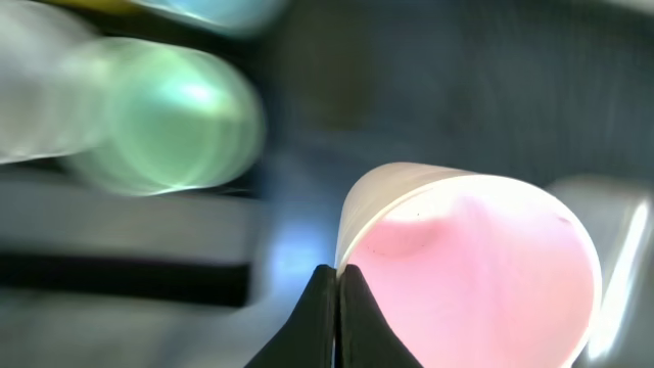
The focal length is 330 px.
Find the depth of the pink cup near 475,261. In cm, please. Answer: roughly 15.7 centimeters
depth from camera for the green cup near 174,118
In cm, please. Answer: roughly 24.9 centimeters
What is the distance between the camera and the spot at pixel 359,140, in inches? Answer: roughly 10.8 inches
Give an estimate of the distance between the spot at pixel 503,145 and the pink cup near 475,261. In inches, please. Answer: roughly 7.4 inches
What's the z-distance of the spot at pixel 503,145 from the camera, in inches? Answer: roughly 11.9 inches
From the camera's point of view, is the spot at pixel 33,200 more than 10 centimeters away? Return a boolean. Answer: true
